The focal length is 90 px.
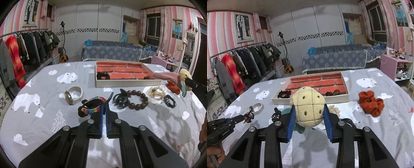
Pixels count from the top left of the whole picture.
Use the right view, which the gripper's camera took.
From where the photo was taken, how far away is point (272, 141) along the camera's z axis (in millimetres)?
49

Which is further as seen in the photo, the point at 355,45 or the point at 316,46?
the point at 316,46

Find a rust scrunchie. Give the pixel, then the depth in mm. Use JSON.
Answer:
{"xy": [371, 103], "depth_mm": 224}

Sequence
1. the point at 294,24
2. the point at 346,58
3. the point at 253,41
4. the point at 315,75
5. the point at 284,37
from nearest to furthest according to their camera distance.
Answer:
the point at 315,75, the point at 346,58, the point at 253,41, the point at 294,24, the point at 284,37

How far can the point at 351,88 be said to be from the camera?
1.222ft

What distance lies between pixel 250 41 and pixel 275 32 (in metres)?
1.48

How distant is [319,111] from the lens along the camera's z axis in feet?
0.38

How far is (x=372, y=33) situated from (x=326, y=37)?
76.18 inches

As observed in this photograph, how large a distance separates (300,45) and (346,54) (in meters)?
2.40

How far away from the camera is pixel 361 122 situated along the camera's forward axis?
8.28 inches

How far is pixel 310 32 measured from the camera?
306.7 cm

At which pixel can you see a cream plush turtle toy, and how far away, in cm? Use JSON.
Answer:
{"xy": [308, 107], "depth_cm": 11.2}

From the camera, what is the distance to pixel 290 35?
316.7cm

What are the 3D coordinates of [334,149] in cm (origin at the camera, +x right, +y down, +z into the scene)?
(6.0, 15.5, 16.3)

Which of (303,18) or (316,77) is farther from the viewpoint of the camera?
(303,18)

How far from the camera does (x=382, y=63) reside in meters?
1.32

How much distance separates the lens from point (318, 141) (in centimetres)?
19.4

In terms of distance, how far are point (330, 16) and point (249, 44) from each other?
2.99 m

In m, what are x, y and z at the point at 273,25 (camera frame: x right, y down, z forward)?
(-1.604, -2.543, 2.938)
